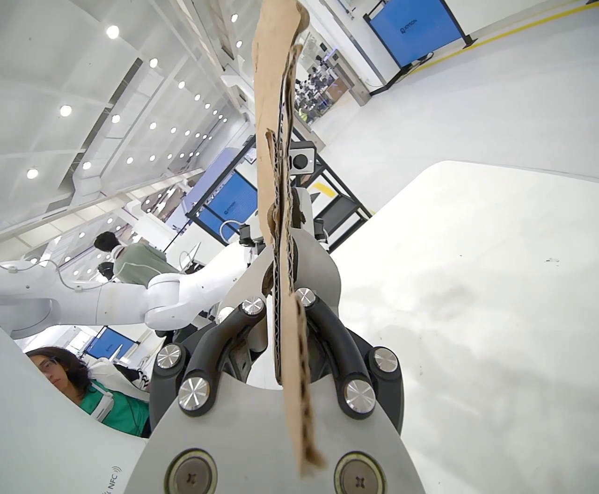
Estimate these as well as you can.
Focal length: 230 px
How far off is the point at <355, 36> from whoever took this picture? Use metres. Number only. 3.425
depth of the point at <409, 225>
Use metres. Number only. 0.497
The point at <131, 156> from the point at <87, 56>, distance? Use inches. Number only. 87.8
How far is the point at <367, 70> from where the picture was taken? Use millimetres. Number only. 3730
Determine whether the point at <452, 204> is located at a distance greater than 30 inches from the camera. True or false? false
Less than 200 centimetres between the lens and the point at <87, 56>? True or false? false
